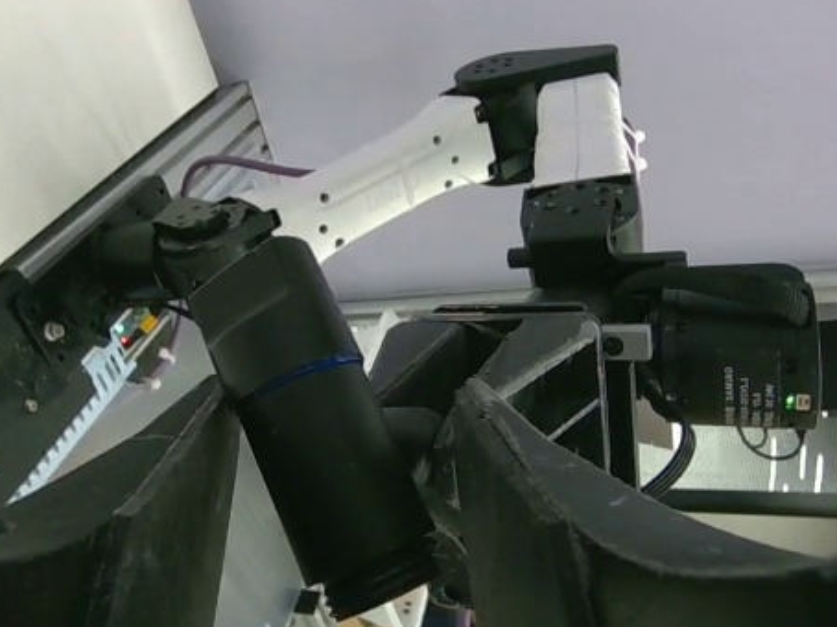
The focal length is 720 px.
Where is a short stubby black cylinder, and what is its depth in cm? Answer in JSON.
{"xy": [281, 345], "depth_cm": 12.5}
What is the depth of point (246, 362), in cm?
12.7
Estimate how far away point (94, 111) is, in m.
0.568
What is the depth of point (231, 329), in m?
0.129
